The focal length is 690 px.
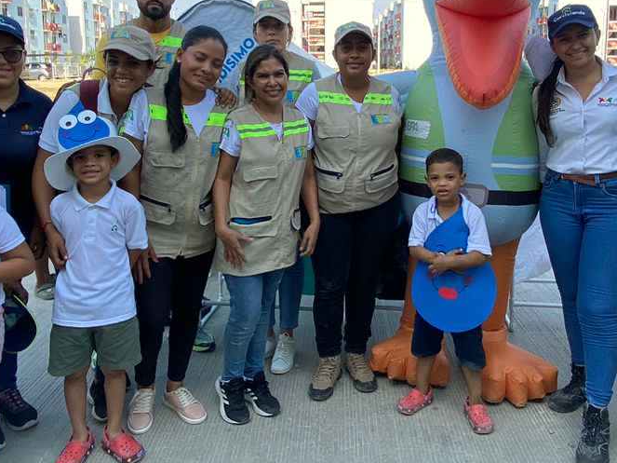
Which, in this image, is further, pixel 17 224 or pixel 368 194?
pixel 368 194

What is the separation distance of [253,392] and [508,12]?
1931mm

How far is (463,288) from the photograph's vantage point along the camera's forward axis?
289cm

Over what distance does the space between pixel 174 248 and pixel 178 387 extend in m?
0.68

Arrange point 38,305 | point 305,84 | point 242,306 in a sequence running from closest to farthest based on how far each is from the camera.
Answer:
point 242,306 → point 305,84 → point 38,305

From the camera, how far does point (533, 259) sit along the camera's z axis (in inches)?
162

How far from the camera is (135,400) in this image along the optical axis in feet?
9.85

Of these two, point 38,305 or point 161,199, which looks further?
point 38,305

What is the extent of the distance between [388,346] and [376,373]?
151 mm

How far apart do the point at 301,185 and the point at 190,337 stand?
2.61 feet

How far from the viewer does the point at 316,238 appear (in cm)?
305

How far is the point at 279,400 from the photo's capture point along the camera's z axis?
3218mm

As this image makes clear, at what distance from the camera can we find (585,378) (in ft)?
9.47

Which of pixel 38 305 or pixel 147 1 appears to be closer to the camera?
pixel 147 1

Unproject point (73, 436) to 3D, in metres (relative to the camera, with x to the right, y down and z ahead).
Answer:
(-0.87, 0.75, 2.76)

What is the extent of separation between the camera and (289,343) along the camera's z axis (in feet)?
11.9

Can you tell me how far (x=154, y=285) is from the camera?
2.78 meters

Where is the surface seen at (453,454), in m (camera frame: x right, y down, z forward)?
(0.55, 0.82, 2.75)

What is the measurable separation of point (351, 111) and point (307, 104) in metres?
0.21

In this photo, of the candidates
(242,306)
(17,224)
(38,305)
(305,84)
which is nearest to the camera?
(17,224)

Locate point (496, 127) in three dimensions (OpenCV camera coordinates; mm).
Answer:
(801, -447, 2887)

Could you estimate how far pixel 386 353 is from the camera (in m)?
3.33

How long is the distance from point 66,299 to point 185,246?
0.47m
